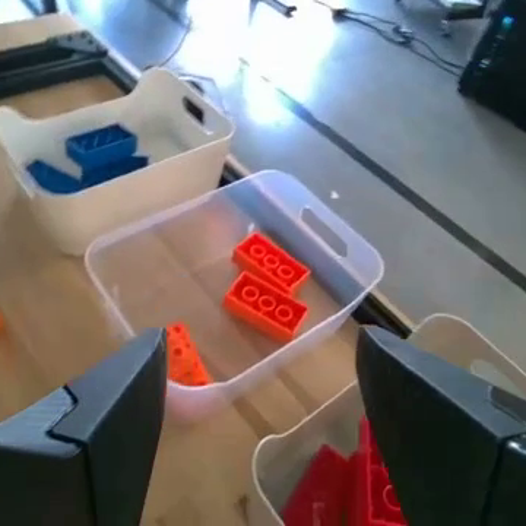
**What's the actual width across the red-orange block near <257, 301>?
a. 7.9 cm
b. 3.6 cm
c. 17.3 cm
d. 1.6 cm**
b.

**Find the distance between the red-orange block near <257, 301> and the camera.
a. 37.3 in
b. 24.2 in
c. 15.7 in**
c.

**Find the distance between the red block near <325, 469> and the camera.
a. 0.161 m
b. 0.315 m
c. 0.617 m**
b.

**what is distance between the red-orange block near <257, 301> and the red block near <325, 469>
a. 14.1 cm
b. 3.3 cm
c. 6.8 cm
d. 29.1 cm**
a.

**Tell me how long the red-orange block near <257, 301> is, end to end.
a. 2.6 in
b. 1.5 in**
a.

